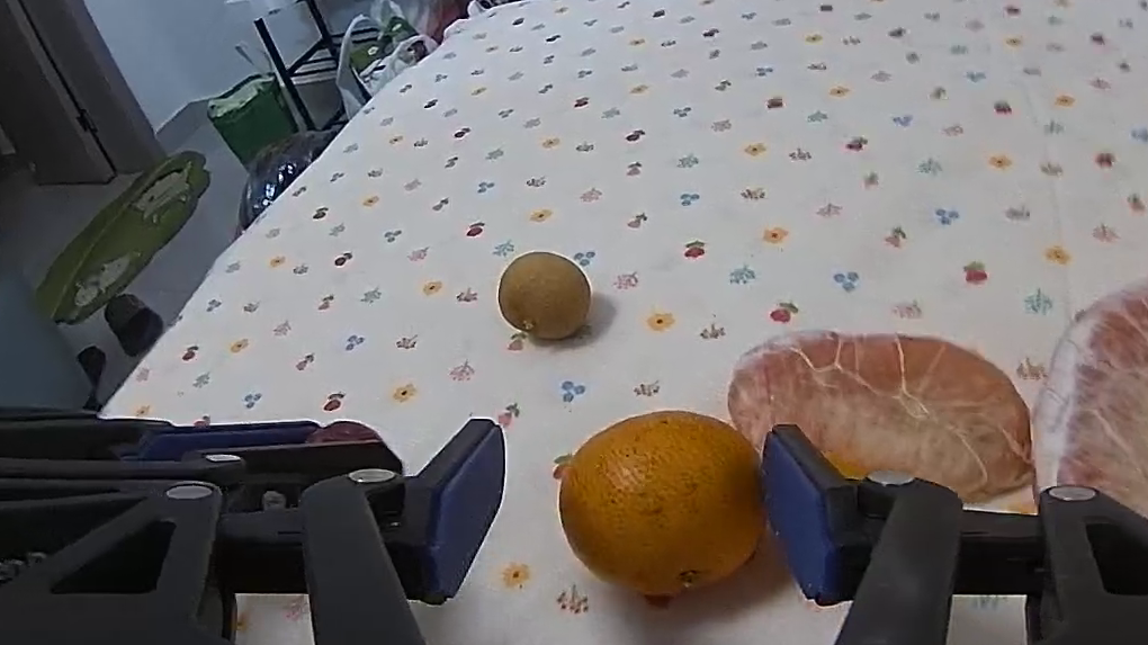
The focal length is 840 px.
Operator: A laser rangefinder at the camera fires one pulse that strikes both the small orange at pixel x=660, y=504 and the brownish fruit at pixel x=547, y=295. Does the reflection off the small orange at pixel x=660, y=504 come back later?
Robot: no
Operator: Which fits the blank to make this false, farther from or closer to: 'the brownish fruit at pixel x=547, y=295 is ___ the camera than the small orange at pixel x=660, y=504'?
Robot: closer to
